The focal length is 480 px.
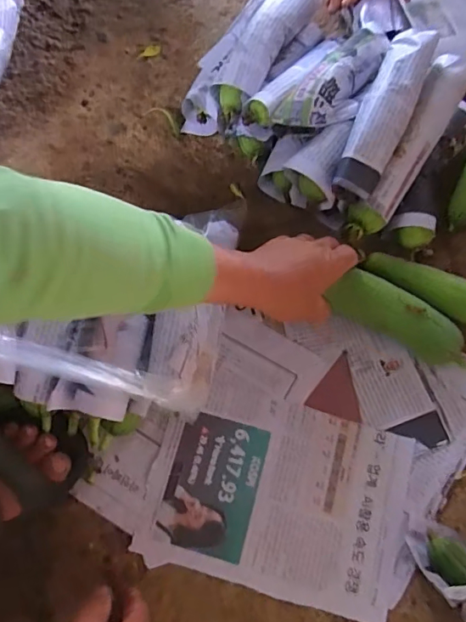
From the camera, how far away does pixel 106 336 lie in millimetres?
466

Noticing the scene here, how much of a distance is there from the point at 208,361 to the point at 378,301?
196 millimetres

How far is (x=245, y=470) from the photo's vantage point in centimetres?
52.6

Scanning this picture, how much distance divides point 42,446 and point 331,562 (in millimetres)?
330

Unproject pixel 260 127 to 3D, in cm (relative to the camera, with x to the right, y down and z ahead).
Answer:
(3.3, -22.5, 59.0)

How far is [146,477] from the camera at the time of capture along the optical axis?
0.527 metres

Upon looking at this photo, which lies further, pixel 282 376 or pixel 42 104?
pixel 42 104

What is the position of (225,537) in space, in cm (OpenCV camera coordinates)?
(-0.8, 24.0, 51.0)

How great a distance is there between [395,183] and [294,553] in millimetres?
418

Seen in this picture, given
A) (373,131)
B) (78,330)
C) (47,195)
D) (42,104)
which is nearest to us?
(47,195)

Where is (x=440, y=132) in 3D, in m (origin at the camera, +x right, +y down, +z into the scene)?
(0.238, -0.205, 0.554)

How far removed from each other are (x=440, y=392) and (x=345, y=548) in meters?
0.201

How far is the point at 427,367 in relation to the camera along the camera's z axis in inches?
21.98

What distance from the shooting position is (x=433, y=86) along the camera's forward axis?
1.793ft

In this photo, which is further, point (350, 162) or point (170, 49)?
point (170, 49)

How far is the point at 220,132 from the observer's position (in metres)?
0.620

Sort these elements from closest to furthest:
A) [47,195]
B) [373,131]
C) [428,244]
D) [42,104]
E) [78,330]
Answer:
[47,195]
[78,330]
[373,131]
[428,244]
[42,104]

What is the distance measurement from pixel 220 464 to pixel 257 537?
84 mm

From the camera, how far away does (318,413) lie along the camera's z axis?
1.790ft

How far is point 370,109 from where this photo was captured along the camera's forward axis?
0.529 meters

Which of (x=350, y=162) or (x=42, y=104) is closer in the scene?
(x=350, y=162)

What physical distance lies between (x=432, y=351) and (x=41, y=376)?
407 mm

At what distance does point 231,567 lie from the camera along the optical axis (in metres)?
0.504
